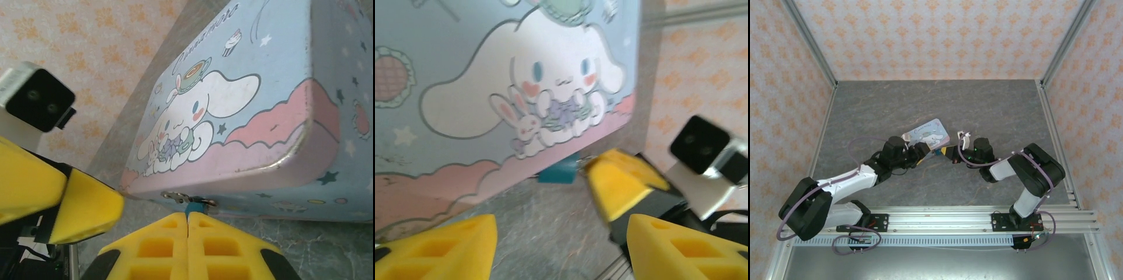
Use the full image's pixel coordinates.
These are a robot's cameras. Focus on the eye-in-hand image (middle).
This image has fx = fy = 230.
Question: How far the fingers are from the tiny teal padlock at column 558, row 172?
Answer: 5.2 cm

